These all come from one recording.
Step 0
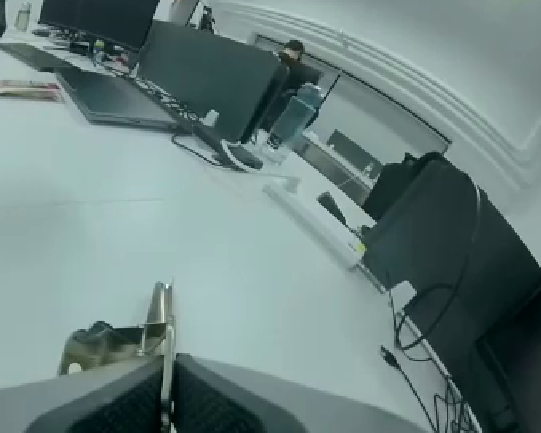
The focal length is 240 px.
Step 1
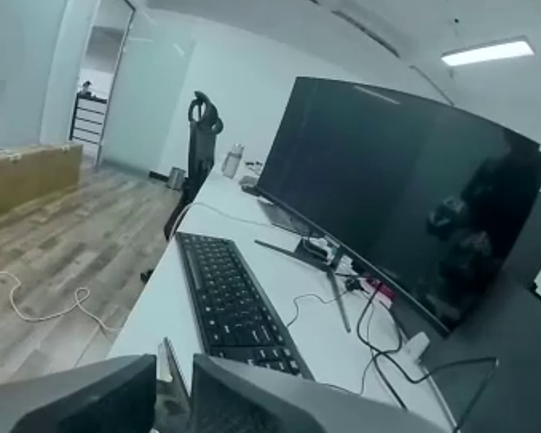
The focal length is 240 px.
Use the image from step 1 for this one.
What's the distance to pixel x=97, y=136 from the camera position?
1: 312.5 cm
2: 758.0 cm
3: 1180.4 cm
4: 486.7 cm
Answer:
1: 312.5 cm
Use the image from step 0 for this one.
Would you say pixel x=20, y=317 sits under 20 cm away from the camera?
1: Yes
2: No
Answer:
1: Yes
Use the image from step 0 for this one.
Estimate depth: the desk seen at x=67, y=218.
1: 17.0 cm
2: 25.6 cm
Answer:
1: 17.0 cm
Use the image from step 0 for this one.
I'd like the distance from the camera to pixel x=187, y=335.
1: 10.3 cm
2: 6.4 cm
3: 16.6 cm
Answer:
3: 16.6 cm
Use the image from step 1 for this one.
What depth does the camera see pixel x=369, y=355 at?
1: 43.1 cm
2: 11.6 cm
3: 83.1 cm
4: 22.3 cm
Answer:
1: 43.1 cm
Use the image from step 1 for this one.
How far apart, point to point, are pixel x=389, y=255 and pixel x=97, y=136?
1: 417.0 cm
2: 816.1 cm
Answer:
1: 417.0 cm
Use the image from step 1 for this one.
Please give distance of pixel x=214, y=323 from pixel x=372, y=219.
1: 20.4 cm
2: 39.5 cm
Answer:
2: 39.5 cm
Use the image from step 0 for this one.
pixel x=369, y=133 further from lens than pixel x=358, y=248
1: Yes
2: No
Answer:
1: Yes
